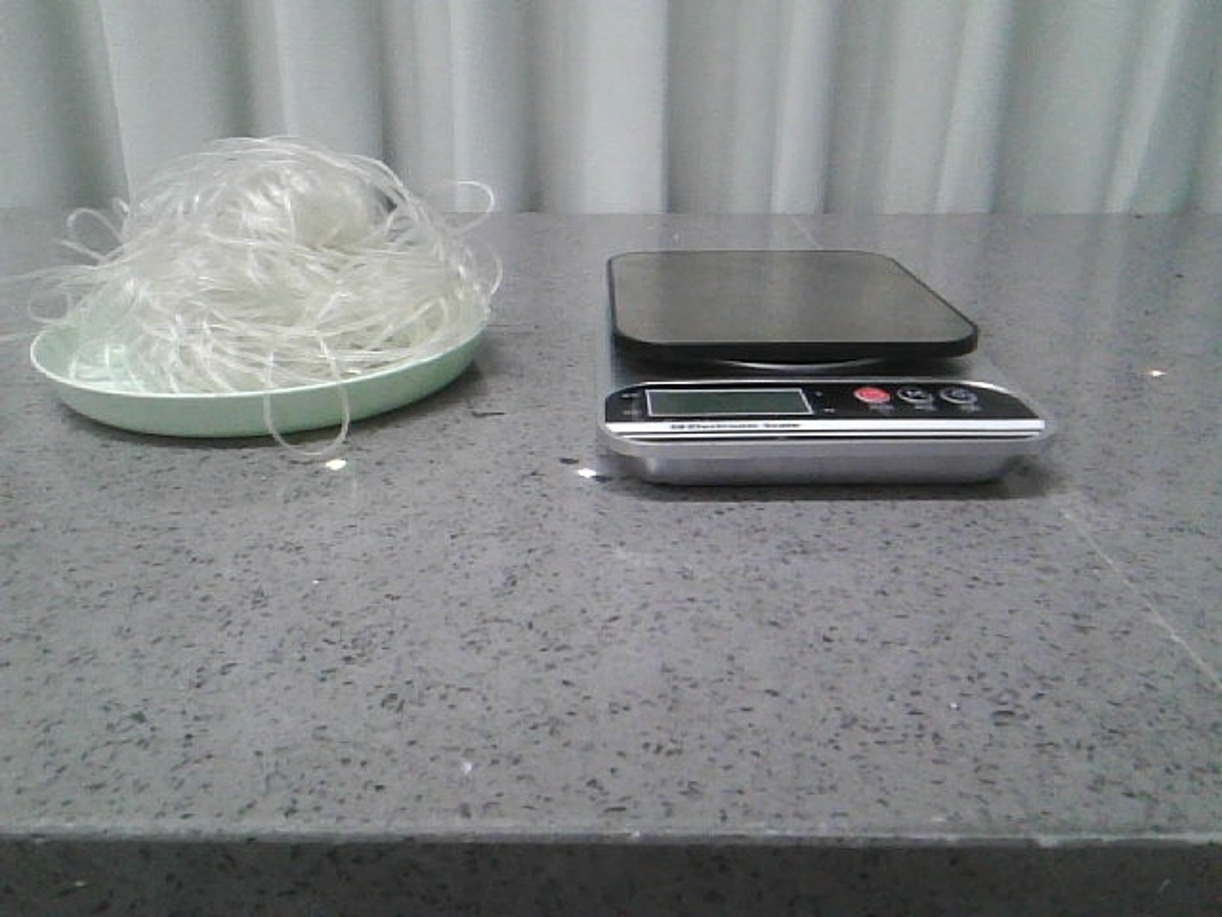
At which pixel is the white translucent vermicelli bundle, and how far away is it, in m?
(260, 264), 0.343 m
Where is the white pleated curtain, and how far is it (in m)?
(564, 107), 0.804 m
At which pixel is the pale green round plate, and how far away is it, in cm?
(140, 377), 35.6 cm
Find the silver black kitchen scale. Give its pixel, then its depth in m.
(749, 367), 0.347 m
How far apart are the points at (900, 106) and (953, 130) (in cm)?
7.4
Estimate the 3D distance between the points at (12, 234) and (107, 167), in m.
0.108
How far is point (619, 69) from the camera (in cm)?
72.8
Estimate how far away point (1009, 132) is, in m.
0.798
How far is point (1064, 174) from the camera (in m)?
0.813
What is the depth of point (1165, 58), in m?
0.713
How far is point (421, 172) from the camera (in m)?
0.815
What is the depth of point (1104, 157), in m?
0.783
